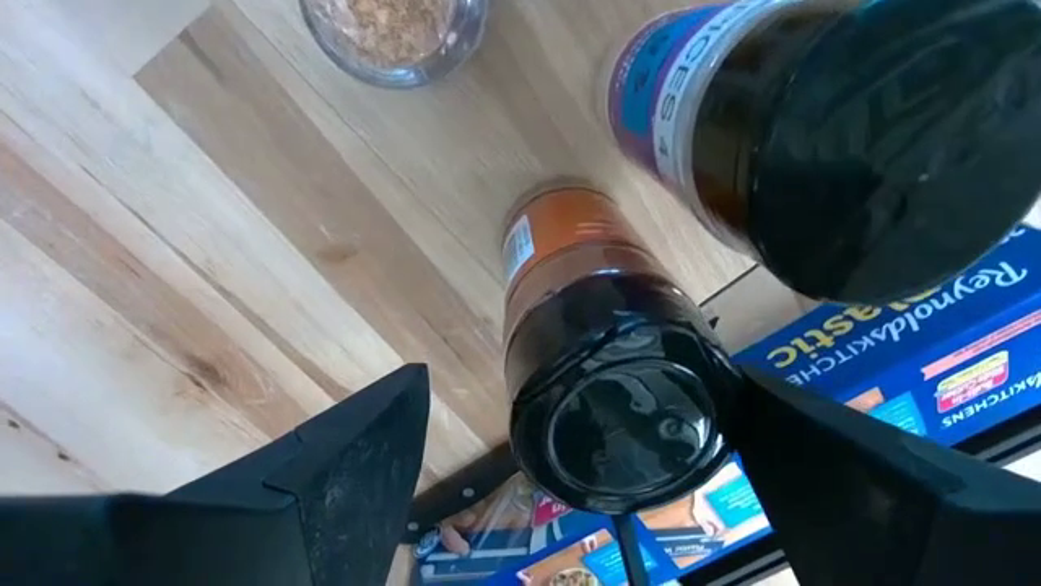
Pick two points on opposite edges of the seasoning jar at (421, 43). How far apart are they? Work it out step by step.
True size ≈ 3.4 cm
Edge pixels: (317, 43), (479, 43)
Size in the image = 479 - 317 = 162 px
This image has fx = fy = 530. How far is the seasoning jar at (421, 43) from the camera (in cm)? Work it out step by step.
Distance from the camera = focal length * true size / size in the image = 530 * 3.4 / 162 = 11.1 cm
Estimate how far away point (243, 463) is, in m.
0.065
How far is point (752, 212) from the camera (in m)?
0.074
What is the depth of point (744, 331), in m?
0.263
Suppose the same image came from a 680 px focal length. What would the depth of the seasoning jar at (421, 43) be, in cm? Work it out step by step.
Distance from the camera = focal length * true size / size in the image = 680 * 3.4 / 162 = 14.3 cm
